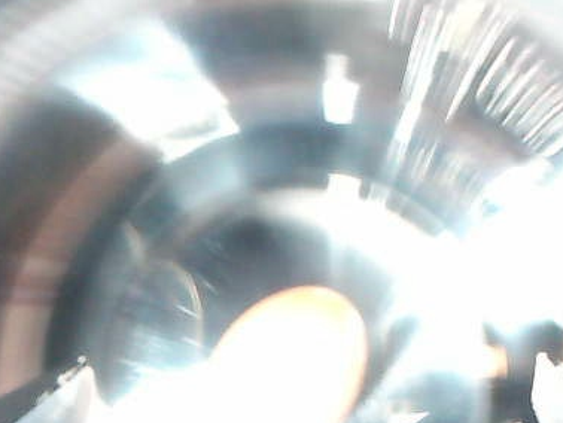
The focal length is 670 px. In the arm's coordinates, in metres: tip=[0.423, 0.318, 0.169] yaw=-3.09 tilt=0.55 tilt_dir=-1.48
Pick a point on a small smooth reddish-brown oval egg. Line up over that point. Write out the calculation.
Small smooth reddish-brown oval egg: pixel (288, 376)
Going straight down, the gripper lands at: (332, 374)
Error right in the image ≈ -0.017 m
Error up in the image ≈ -0.001 m
Image right, in the arm's axes = (cos(yaw), sin(yaw)) = (cos(-3.09), sin(-3.09)) = (-0.999, -0.052)
Image up, in the arm's axes = (-sin(yaw), cos(yaw)) = (0.052, -0.999)
Move = error right × image right + error up × image up = -0.017 × (-0.999, -0.052) + (-0.001) × (0.052, -0.999) = (0.017, 0.002) m
Goal = tip + move = (0.423, 0.318) + (0.017, 0.002) = (0.440, 0.320) m
Length of the move = √(0.017² + 0.002²) = 0.017 m
Lined up before the move (within 0.02 m)? 0.017 < 0.02, so yes
